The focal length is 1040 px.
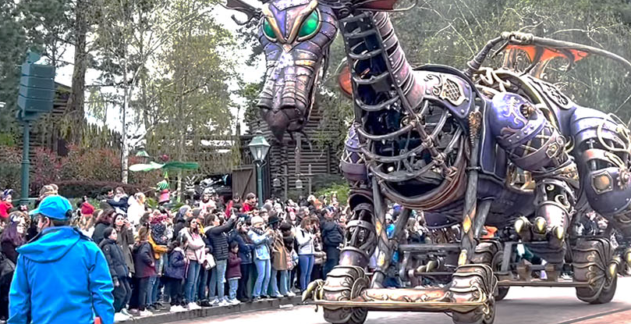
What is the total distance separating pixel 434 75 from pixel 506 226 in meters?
2.89

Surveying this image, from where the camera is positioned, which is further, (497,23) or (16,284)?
(497,23)

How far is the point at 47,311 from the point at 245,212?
43.1ft

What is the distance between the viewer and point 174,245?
54.4 feet

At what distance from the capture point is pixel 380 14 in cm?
1261

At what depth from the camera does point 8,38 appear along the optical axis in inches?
1505

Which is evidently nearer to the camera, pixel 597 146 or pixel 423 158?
pixel 423 158

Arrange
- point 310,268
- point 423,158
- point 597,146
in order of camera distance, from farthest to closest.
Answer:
point 310,268
point 597,146
point 423,158

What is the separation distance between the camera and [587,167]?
50.7 ft

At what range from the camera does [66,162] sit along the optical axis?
3876cm

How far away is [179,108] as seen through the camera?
38.9 metres

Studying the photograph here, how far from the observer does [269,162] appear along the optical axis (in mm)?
44730

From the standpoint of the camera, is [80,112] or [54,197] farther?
[80,112]

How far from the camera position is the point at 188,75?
38.7m

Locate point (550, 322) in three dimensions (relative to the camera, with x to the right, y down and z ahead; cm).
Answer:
(328, 223, 1460)

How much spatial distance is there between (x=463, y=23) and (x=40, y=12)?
1626 centimetres

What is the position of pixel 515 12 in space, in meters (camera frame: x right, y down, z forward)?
(7.35, -5.46, 38.14)

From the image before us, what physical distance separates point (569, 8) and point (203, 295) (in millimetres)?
27372

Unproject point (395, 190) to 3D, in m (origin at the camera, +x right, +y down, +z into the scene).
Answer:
(1.02, 0.36, 13.34)

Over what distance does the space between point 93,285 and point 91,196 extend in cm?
3017

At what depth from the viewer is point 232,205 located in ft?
66.8

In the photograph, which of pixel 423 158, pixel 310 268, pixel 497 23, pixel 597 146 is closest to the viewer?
pixel 423 158

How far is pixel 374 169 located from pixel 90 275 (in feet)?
22.4
